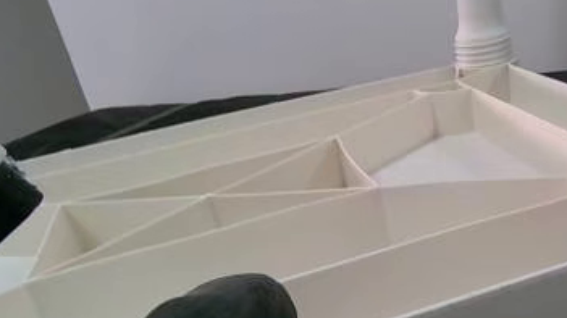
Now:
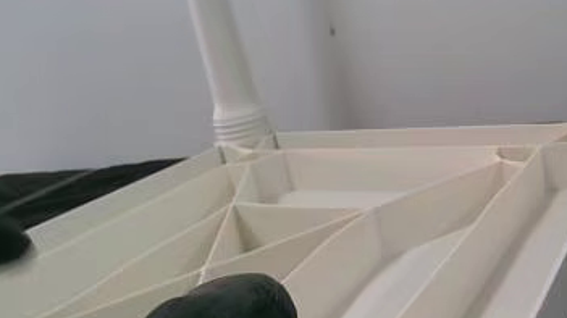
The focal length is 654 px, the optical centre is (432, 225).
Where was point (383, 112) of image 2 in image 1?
hidden
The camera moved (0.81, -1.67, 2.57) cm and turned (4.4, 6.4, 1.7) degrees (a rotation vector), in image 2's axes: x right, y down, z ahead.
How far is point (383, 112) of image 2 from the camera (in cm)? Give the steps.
Match in image 1: hidden, so can't triangulate
Estimated depth: about 67.1 cm
